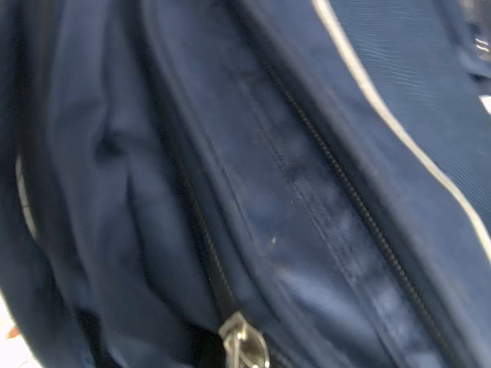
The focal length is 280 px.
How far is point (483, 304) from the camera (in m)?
0.081
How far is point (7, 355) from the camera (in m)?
0.150
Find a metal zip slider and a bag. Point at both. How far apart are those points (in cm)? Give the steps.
Metal zip slider: pixel (244, 343), depth ≈ 7.9 cm
Bag: pixel (353, 179), depth ≈ 8.4 cm
Gap across the image ≈ 5.4 cm
Depth gap = 8.4 − 7.9 = 0.5 cm
Distance = √(gap across the image² + depth gap²) = √(5.4² + 0.5²) = 5.4 cm
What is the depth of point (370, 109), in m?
0.090
